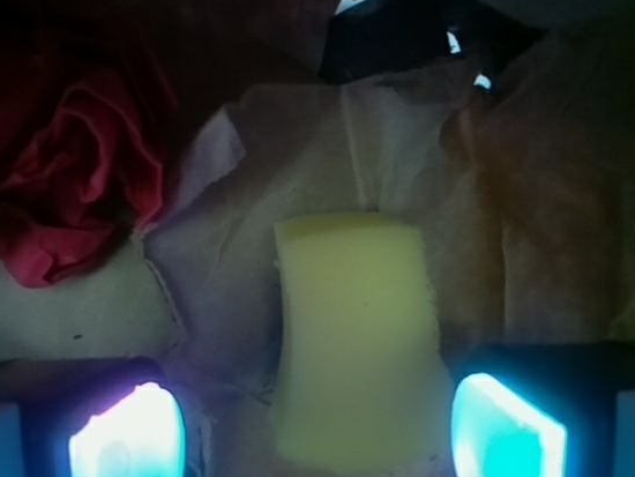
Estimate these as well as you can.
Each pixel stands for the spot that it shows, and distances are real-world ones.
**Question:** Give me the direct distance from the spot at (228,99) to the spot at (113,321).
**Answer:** Just about 5.9 cm.

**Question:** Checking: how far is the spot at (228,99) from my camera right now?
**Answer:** Somewhere near 9.1 cm.

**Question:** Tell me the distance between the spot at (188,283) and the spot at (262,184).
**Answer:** Roughly 3.0 cm.

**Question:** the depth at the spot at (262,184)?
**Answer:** Maybe 9.3 cm.

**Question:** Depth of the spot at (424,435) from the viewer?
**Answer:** Depth: 7.8 cm.

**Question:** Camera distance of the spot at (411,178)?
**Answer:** Estimated at 9.5 cm.

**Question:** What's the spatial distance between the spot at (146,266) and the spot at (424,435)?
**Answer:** It comes to 7.3 cm.

